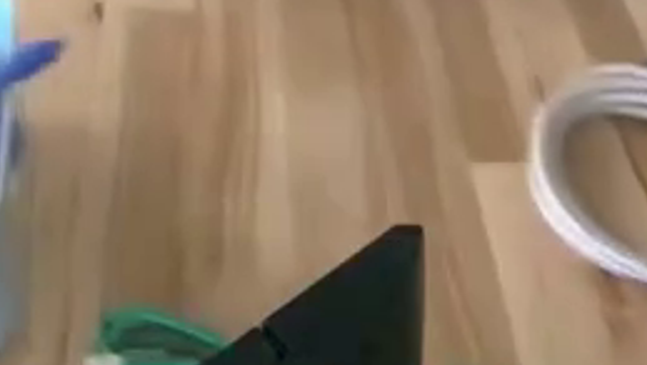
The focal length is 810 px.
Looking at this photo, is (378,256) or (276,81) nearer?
(378,256)

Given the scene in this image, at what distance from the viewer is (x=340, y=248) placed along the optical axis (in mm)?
366

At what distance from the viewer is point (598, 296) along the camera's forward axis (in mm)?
358

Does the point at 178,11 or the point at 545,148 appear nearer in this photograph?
the point at 545,148

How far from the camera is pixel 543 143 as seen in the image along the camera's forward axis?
37.8 centimetres

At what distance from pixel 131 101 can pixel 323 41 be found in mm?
105

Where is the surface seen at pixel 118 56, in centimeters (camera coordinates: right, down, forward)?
(-9.9, -6.4, 42.8)

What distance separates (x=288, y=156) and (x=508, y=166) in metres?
0.109

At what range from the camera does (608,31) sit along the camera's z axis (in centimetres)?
47.8

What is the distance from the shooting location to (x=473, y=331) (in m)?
0.344

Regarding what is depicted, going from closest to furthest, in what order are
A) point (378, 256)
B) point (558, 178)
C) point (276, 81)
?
1. point (378, 256)
2. point (558, 178)
3. point (276, 81)

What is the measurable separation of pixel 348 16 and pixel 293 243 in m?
0.157

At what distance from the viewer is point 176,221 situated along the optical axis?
0.369 m

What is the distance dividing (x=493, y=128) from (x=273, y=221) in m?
0.127

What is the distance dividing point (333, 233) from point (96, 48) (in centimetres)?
15.9

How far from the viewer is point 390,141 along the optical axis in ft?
1.335

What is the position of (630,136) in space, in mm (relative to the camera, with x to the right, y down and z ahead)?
(168, -25, 421)

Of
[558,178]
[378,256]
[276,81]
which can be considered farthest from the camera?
[276,81]

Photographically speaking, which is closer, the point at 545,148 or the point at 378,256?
the point at 378,256

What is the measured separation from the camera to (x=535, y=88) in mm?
440

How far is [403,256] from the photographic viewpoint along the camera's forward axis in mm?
95

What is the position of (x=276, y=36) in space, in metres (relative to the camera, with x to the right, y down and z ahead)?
(-0.024, -0.079, 0.447)

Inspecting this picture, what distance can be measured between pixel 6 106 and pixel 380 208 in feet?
0.531
